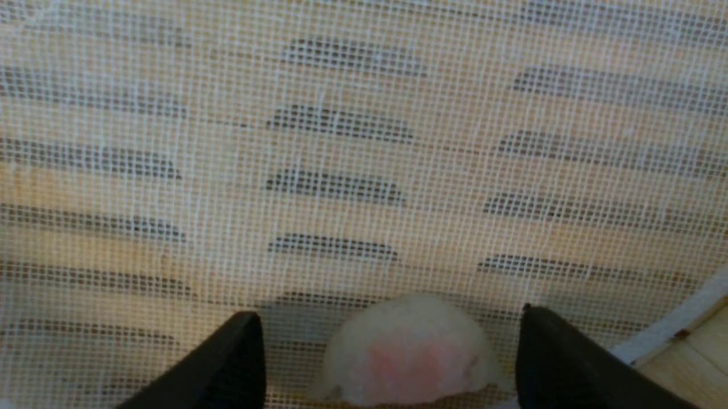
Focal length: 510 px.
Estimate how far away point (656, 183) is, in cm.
11.9
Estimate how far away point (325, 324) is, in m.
0.12
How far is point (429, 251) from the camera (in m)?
0.12
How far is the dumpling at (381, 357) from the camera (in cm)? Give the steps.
Real span ≈ 3.9 cm
Endpoints: (320, 372), (484, 332)
Span in pixels = √((484 − 320)² + (372 − 332)²) = 169 px
Distance = focal length × real span / span in pixels = 510 × 3.9 / 169 = 11.8 cm
